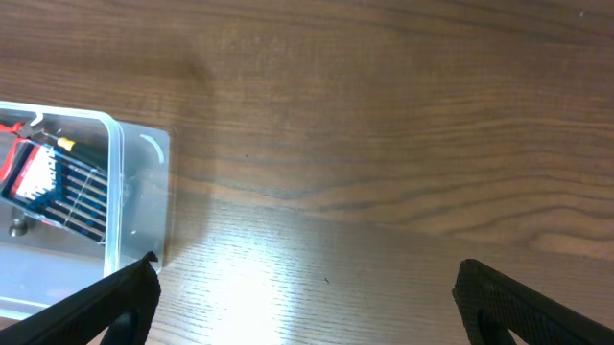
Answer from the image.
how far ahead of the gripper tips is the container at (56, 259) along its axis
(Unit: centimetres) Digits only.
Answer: 22.1
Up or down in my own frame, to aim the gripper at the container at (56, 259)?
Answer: down
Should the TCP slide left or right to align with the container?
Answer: left
